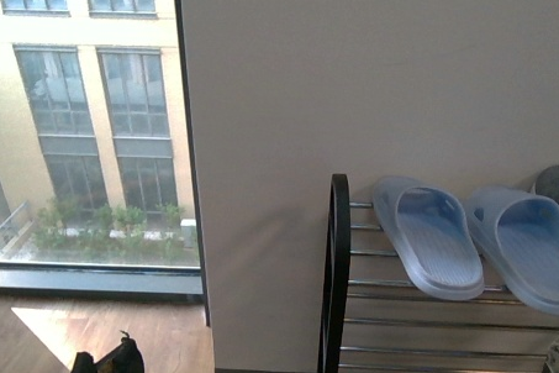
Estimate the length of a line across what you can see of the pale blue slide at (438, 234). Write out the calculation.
Actual span: about 8.5 cm
Edges: (395, 249), (466, 225)
Span in the image = sqrt((466 - 395)^2 + (249 - 225)^2) = 75 px
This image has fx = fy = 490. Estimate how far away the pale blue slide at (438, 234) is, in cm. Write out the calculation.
Distance from the camera = focal length * actual span / span in the image = 490 * 8.5 / 75 = 55.5 cm
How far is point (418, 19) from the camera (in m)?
0.531
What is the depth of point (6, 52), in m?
1.052
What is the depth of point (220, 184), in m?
0.660
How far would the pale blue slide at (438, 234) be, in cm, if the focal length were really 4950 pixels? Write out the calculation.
Distance from the camera = focal length * actual span / span in the image = 4950 * 8.5 / 75 = 561.0 cm
